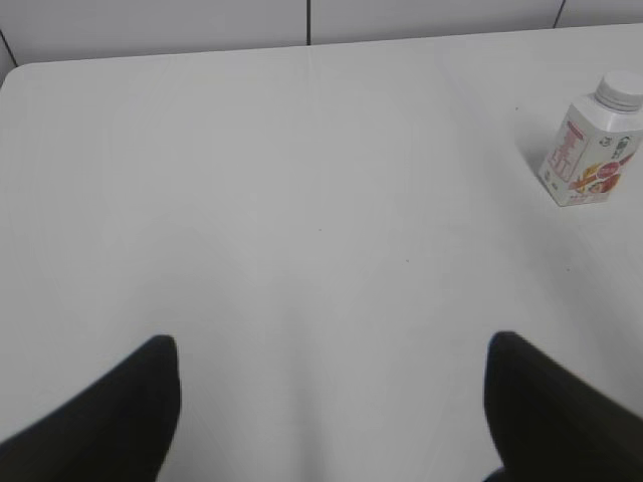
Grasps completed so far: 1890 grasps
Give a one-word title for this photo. Tabletop
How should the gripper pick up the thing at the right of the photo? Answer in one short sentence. Grip it gently around the sides of its body and keep it upright.
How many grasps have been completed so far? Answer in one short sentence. So far, 1890 grasps have been completed.
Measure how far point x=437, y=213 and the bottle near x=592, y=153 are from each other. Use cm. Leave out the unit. 11.8
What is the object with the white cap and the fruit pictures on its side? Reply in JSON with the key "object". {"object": "small drink bottle"}
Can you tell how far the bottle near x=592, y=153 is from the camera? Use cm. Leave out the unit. 36.1
